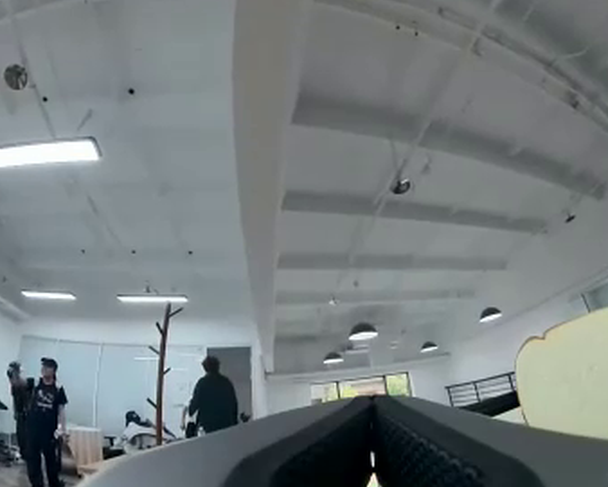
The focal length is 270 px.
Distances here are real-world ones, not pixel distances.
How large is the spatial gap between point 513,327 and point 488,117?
206.61 inches

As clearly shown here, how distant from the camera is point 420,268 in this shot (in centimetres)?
526.3

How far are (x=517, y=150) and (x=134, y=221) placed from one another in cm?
557.1

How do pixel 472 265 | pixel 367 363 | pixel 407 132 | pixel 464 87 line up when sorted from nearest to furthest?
pixel 464 87 < pixel 407 132 < pixel 472 265 < pixel 367 363

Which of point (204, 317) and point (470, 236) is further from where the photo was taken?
point (204, 317)

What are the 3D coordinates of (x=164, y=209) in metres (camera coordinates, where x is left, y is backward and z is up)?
(1.993, -3.870, 0.497)

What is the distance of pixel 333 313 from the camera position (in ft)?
21.467

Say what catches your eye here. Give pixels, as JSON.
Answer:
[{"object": "bread", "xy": [596, 369]}]

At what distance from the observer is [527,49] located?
5.390ft

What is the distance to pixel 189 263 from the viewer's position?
509.6cm

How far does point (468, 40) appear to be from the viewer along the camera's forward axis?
67.83 inches

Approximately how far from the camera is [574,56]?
5.084 ft

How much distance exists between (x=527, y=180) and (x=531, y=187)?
26.6cm

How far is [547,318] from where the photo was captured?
15.155ft

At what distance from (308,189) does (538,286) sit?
5.768m

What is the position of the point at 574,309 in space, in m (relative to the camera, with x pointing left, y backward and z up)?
(-6.301, -4.304, -1.505)

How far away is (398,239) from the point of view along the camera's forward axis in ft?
15.613

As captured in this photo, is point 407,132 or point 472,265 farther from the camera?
point 472,265
